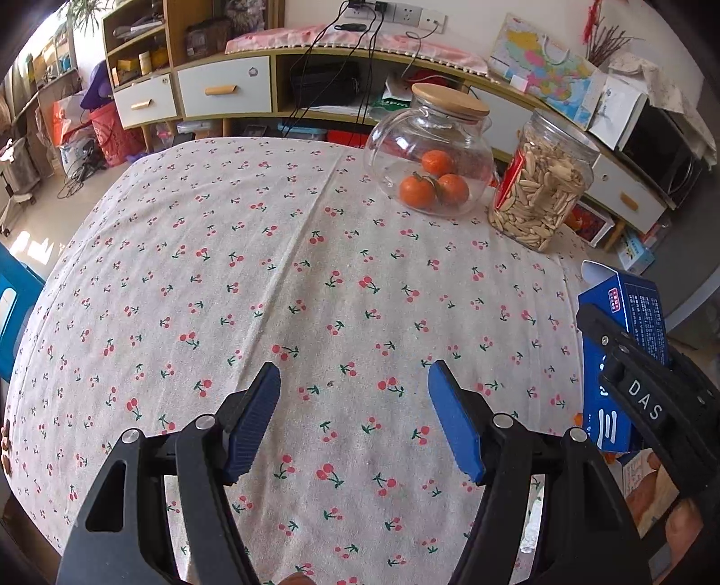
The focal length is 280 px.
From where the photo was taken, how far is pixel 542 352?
0.213 m

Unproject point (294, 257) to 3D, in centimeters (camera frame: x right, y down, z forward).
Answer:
(-5.2, -3.5, 23.6)

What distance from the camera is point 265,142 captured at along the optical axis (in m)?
0.343

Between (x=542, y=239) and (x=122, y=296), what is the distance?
458 millimetres

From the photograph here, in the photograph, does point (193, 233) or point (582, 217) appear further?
point (582, 217)

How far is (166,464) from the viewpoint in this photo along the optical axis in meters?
0.059

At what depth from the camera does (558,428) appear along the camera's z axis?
0.570ft

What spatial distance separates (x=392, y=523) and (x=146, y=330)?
0.240 m

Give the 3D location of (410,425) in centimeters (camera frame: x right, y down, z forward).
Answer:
(3.9, 8.8, 17.6)

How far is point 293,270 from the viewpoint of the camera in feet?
0.752

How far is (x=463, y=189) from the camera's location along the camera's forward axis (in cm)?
27.3

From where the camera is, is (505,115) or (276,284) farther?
(505,115)

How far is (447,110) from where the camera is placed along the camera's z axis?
0.208m

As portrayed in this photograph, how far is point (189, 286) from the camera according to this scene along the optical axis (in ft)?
0.697

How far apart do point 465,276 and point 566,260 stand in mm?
176

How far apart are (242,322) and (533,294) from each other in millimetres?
278

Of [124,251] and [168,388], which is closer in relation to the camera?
[168,388]
